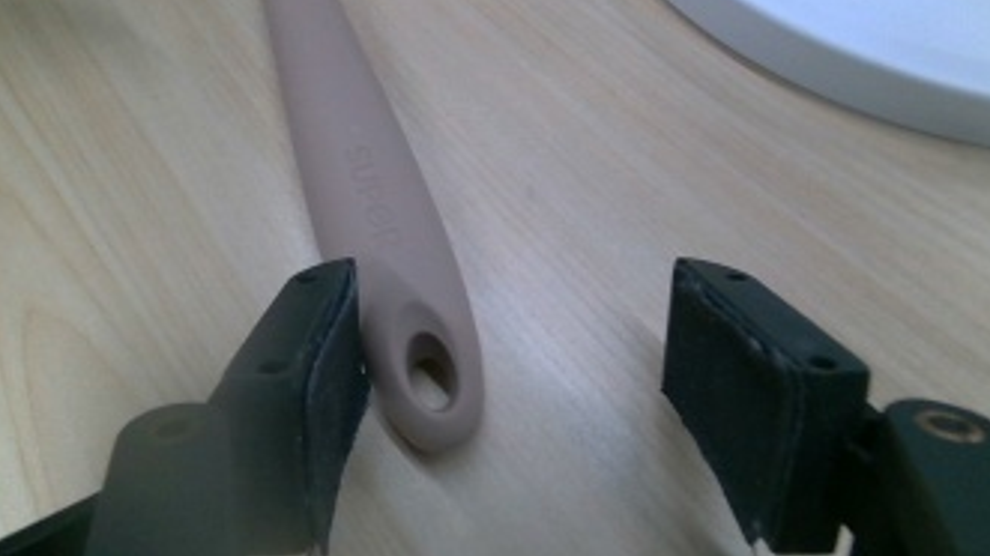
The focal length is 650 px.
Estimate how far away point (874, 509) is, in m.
0.064
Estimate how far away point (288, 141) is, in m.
0.145
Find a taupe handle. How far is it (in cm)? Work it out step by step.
Position in the image: (348, 165)
Opposite edges: (305, 196), (412, 156)
Apparent size = sqrt((412 - 305)**2 + (196 - 156)**2) = 114 px
Real size ~ 2.2 cm
Depth = focal length * real size / apparent size = 650 * 2.2 / 114 = 12.5 cm
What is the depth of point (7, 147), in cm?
15.2
